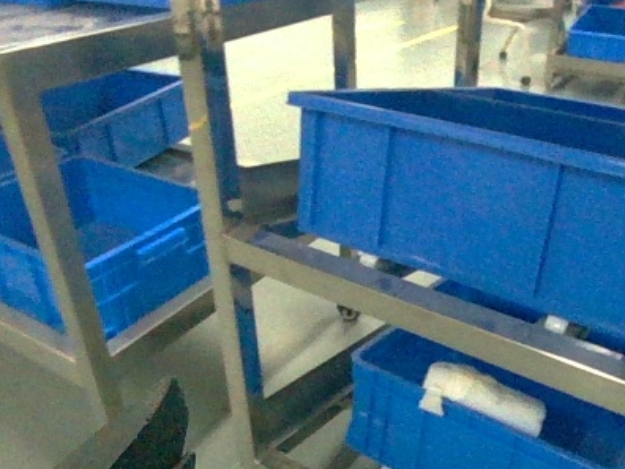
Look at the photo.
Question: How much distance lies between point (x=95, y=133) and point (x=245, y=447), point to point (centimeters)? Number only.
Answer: 102.4

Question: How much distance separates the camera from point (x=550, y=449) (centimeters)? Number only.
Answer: 79.6

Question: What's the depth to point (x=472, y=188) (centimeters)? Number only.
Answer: 65.0

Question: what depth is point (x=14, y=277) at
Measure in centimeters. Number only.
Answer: 121.2

